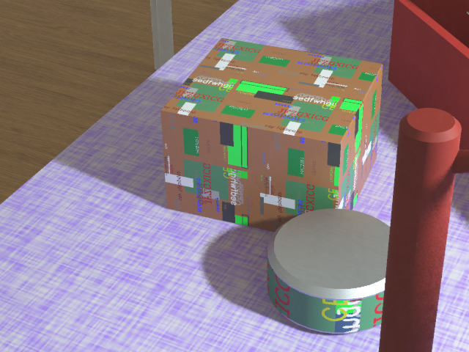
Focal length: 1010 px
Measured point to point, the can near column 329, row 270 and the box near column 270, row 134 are 9.7 cm apart.
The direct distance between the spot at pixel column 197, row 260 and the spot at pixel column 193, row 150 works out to 7.2 cm.
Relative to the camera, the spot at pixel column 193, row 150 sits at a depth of 66.0 cm.
